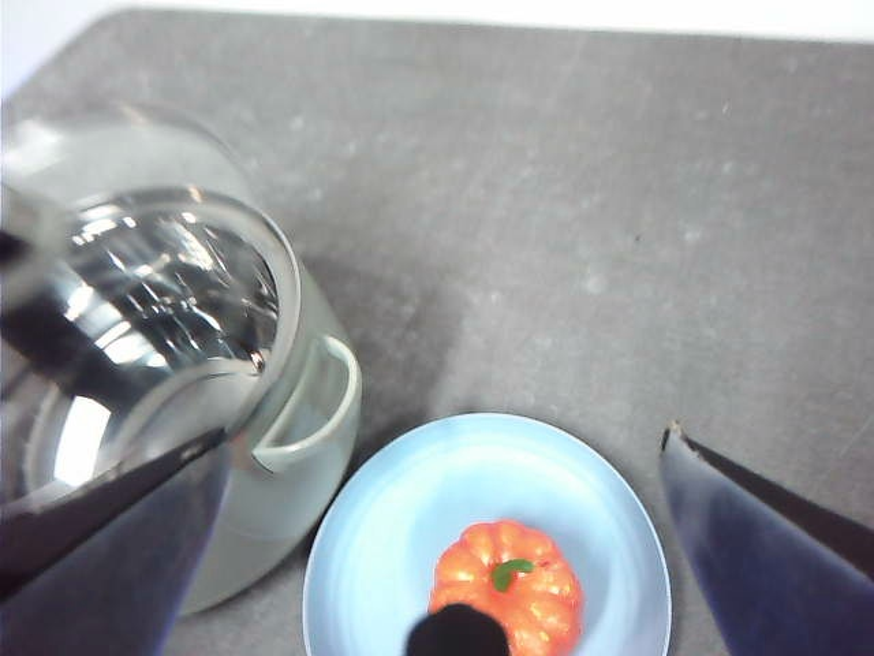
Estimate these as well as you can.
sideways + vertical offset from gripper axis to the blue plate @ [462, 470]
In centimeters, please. right: 1.0 cm, down: 15.4 cm
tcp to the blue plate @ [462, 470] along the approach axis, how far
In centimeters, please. 21.4 cm
